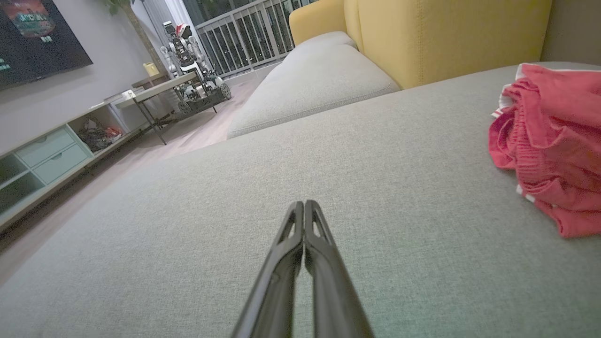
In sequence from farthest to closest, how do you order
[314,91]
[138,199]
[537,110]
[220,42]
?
[220,42], [314,91], [138,199], [537,110]

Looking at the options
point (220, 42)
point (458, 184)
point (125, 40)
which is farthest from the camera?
point (220, 42)

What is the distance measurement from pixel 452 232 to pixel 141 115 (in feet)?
10.45

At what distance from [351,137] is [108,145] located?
2.74m

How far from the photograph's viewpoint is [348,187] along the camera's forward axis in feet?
0.85

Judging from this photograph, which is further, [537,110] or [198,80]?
[198,80]

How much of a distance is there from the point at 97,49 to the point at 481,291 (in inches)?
149.01

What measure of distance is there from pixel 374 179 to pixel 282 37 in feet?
13.62

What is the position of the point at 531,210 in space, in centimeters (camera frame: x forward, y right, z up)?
(18.2, 18.8, -1.8)

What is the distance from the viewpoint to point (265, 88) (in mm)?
941

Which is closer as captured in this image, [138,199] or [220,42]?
[138,199]

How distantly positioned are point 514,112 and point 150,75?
3.65 metres

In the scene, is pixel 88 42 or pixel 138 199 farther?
pixel 88 42

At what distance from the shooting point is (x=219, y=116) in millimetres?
2499

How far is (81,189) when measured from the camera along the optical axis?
6.316ft

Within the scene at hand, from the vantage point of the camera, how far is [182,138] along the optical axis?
2203 millimetres

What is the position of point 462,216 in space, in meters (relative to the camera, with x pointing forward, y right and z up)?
(0.197, 0.139, -0.024)

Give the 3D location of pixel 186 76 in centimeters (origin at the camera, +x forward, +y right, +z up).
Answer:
(220.6, -110.0, 107.7)

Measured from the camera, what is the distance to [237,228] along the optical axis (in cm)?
26.6

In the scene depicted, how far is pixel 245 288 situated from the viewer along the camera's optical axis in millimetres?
213

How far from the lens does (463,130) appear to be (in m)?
0.28

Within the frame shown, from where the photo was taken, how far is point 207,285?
0.23 meters

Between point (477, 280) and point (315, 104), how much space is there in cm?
60.3
